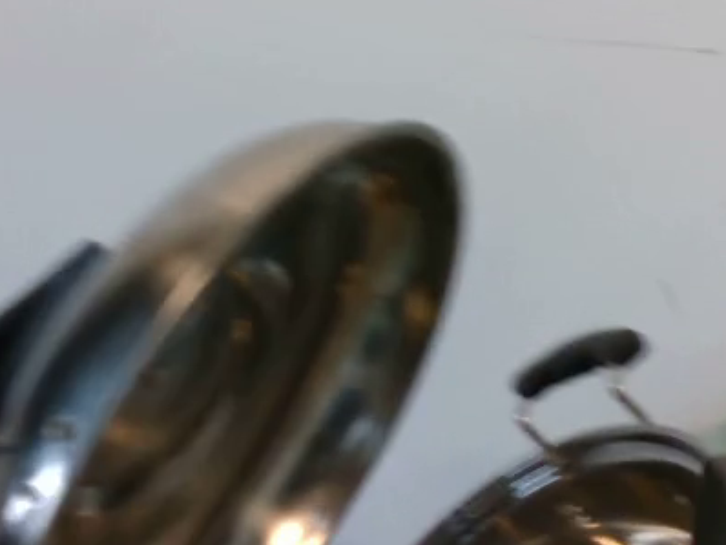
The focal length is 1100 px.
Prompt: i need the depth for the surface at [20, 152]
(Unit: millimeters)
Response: 793 mm.

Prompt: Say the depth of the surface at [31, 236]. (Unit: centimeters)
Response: 83.2 cm.

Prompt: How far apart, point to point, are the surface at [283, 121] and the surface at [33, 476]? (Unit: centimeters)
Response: 46.4 cm.

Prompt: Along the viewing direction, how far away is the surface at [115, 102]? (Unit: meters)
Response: 0.746 m.

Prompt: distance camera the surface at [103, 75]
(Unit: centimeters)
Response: 73.7 cm.

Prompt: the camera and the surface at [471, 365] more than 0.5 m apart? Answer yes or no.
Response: Yes.

